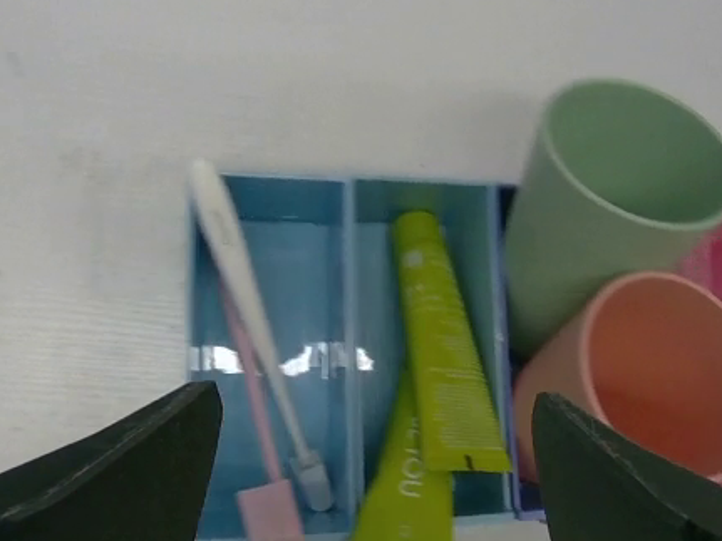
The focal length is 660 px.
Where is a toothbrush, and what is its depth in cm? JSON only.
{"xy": [218, 218], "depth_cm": 29.3}
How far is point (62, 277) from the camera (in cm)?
34.3
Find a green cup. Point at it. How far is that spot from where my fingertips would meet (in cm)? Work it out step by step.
Where the fingertips would meet: at (373, 403), depth: about 14.9 cm
Green cup: at (630, 176), depth: about 32.2 cm
Forward = object depth - fingertip depth = 32.2 - 14.9 = 17.3 cm
Right of the fingertips: about 12.0 cm
Down from the fingertips: about -9.1 cm
Distance = sqrt(forward^2 + right^2 + down^2) = sqrt(17.3^2 + 12.0^2 + (-9.1)^2) = 22.9 cm
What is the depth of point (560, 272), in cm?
29.5
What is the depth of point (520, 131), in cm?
42.7
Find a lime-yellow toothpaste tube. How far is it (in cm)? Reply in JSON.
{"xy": [456, 412], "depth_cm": 30.8}
